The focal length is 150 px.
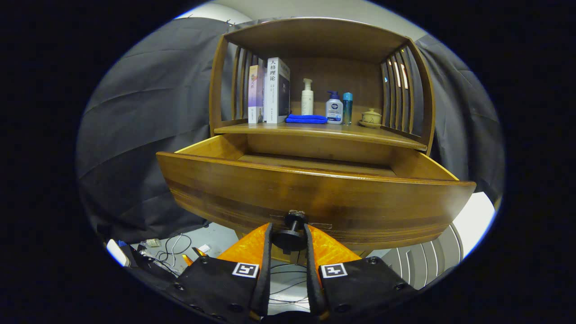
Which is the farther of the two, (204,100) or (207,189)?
(204,100)

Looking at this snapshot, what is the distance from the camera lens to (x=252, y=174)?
143 millimetres

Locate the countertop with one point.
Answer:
(382, 135)

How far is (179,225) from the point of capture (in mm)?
801

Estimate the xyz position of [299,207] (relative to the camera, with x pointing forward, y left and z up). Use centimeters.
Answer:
(15.0, -0.7, -4.8)

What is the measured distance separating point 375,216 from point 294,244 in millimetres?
93

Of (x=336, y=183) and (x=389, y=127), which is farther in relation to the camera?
(x=389, y=127)

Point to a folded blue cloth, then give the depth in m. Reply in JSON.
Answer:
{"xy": [306, 117], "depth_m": 0.454}

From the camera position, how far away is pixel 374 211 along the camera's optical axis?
0.435 ft

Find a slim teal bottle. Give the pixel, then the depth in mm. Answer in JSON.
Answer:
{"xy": [347, 107], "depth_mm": 472}

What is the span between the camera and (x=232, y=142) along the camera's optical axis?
0.404 meters

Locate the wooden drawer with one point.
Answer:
(315,169)

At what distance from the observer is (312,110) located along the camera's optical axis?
51.1 centimetres

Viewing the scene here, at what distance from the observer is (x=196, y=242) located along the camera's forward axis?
784mm

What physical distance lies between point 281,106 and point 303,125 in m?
0.130

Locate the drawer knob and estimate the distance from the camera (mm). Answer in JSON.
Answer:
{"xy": [290, 234], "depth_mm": 119}

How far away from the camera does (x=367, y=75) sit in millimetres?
469

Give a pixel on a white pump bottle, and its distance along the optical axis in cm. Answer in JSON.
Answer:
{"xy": [307, 96], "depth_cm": 48.2}

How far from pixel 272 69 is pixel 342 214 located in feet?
1.607

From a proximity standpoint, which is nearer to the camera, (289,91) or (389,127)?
(389,127)

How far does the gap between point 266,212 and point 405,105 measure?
495 mm

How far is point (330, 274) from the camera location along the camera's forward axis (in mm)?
56

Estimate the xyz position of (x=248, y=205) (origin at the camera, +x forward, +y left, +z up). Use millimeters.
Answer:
(169, 53, -53)
